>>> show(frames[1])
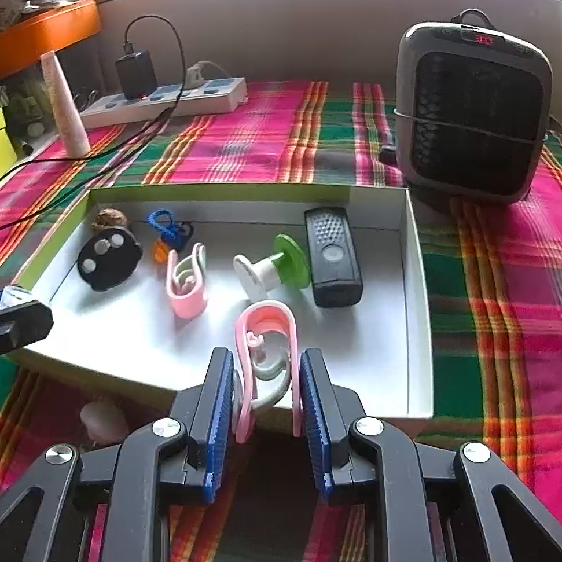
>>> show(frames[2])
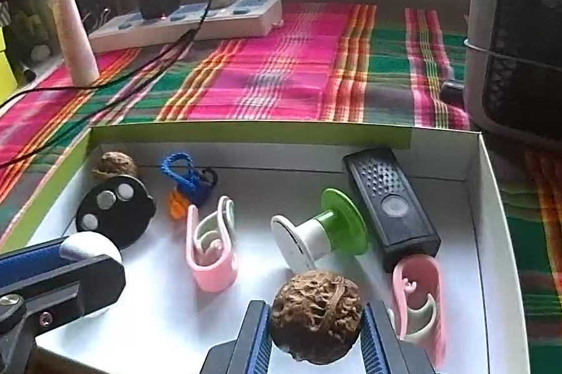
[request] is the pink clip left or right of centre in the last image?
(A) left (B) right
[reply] (B)
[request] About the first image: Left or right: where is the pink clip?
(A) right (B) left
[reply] (B)
